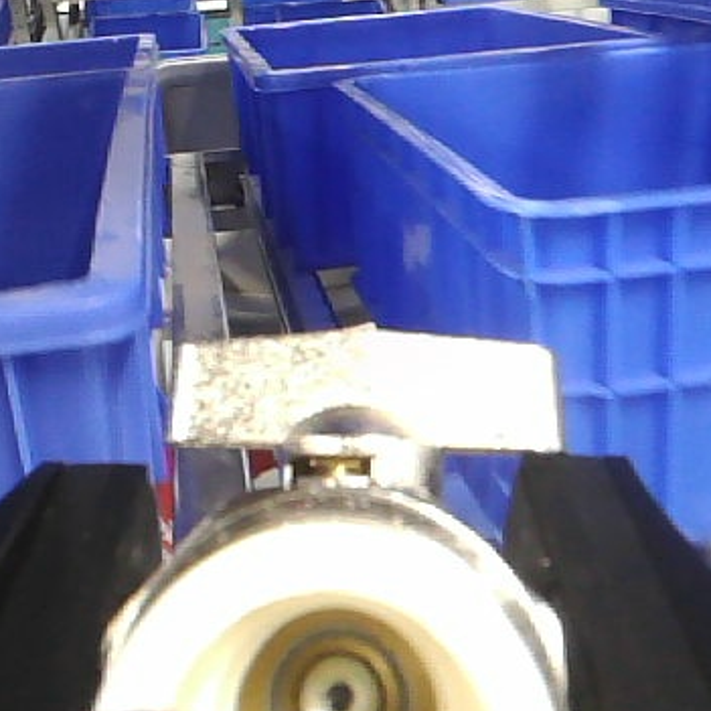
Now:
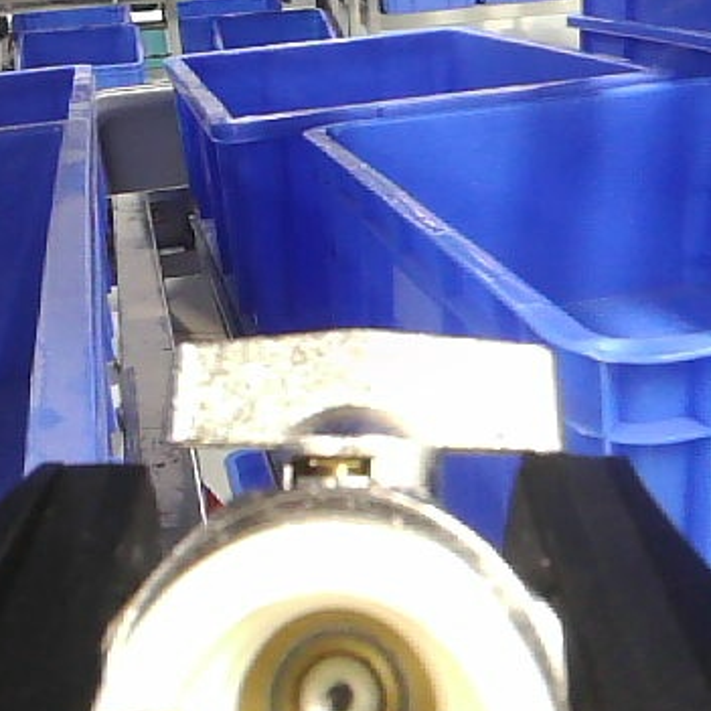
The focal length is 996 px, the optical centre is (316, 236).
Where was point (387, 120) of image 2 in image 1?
[409, 74]
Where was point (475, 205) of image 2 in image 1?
[485, 152]
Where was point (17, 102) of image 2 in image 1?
[86, 58]
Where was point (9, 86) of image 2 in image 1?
[80, 48]
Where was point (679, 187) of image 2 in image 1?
[674, 142]
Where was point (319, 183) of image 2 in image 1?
[344, 125]
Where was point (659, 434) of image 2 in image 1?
[571, 279]
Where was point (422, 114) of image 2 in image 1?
[439, 69]
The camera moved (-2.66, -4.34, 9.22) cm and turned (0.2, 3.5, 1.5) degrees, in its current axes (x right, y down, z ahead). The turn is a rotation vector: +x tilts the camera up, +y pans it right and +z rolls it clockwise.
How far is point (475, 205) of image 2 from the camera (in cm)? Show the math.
In image 1: (485, 152)
Lens distortion: small
With the camera's turn undone = (485, 152) rotated by (-0.2, -3.5, -1.5) degrees = (421, 153)
Parallax in x = 421 - 475 = -54 px
Pixels from centre = 421 - 316 = 105 px
Depth = (focal length * move right - pixels from centre * move ahead) / parallax = (996 * (-2.66) - 105 * 9.22) / (-54) = (-2649.36 - 968.1) / (-54) = -3617.46 / (-54) = 67.0 cm
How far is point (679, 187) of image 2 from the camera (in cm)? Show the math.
In image 1: (674, 142)
Lens distortion: small
With the camera's turn undone = (674, 142) rotated by (-0.2, -3.5, -1.5) degrees = (604, 139)
Parallax in x = 604 - 679 = -75 px
Pixels from centre = 604 - 316 = 288 px
Depth = (focal length * move right - pixels from centre * move ahead) / parallax = (996 * (-2.66) - 288 * 9.22) / (-75) = (-2649.36 - 2655.36) / (-75) = -5304.72 / (-75) = 70.7 cm
